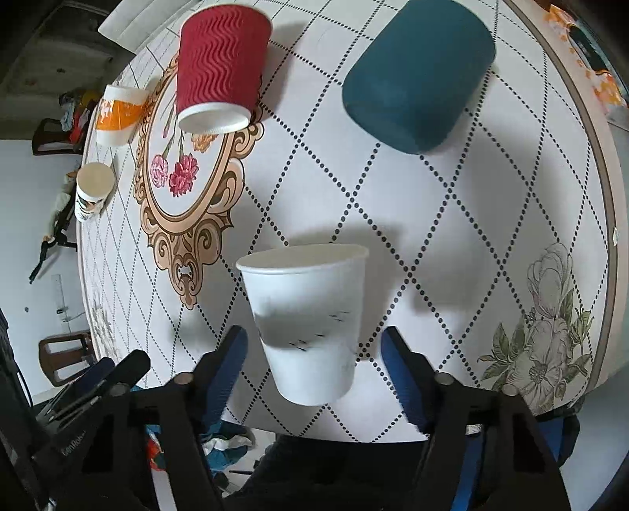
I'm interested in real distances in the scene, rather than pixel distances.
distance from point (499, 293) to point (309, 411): 18.0 centimeters
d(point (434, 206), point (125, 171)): 39.1 centimeters
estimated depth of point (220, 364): 8.1 centimeters
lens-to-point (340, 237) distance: 16.4 centimeters
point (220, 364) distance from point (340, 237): 11.4 centimeters
